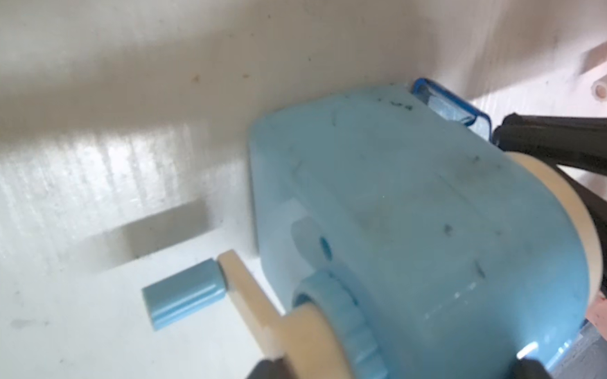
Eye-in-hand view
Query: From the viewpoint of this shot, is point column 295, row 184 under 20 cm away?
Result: yes
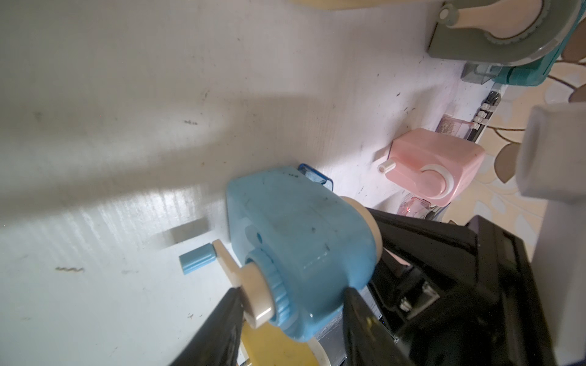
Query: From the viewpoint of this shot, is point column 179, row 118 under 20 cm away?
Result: yes
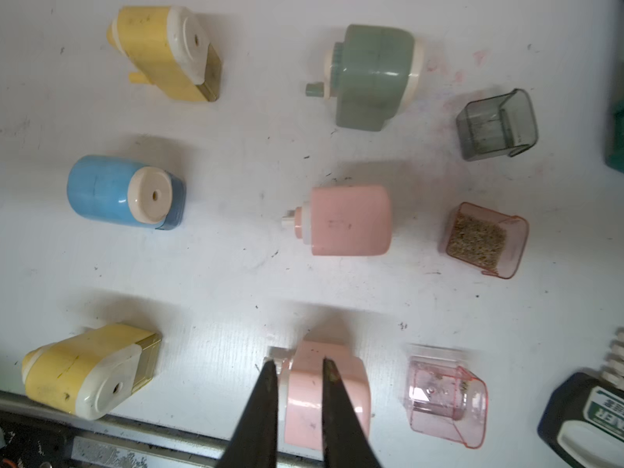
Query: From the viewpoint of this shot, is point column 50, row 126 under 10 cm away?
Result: no
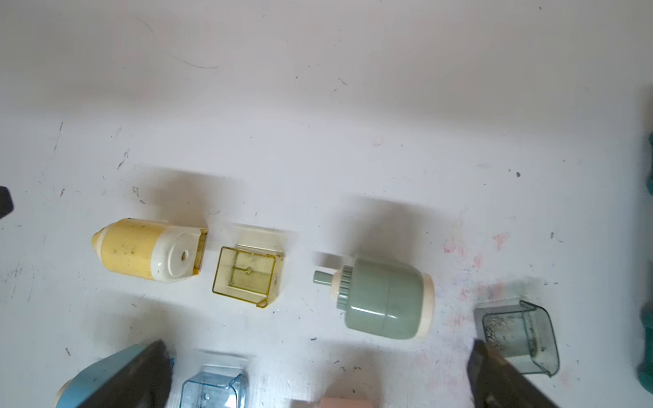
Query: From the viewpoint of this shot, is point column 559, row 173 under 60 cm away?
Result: yes
